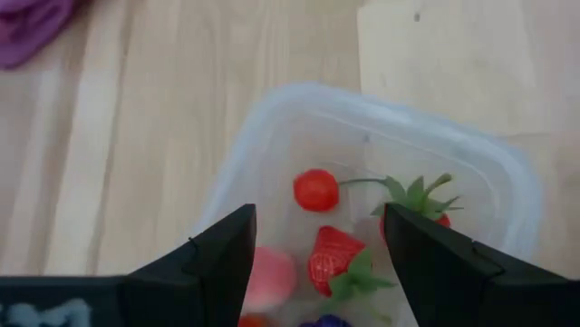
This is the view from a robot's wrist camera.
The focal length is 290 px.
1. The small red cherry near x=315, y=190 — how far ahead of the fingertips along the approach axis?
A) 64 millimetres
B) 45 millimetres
B)
